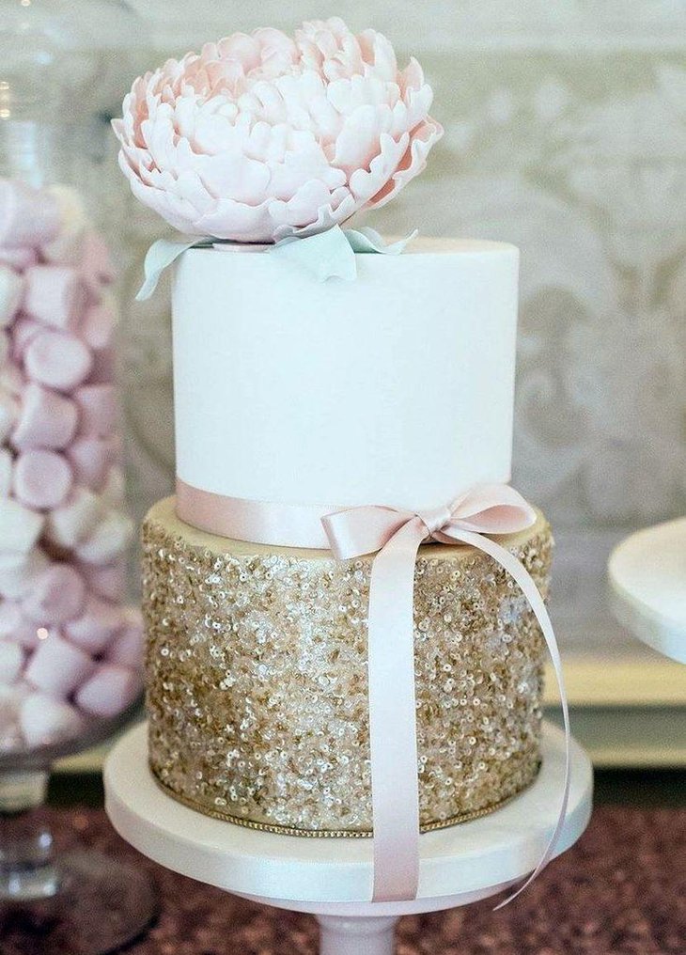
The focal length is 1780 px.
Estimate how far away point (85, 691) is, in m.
1.004
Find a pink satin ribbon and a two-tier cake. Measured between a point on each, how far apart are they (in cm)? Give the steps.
Pink satin ribbon: pixel (394, 634), depth ≈ 77.6 cm
Two-tier cake: pixel (327, 450), depth ≈ 80.5 cm
Gap in the image plane ≈ 8.5 cm
Depth gap = 80.5 - 77.6 = 2.9 cm
Total distance = √(gap in the image plane² + depth gap²) = √(8.5² + 2.9²) = 9.0 cm
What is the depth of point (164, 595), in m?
0.848
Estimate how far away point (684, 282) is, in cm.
119.2
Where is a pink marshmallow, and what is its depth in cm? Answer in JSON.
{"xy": [57, 360], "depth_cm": 97.1}
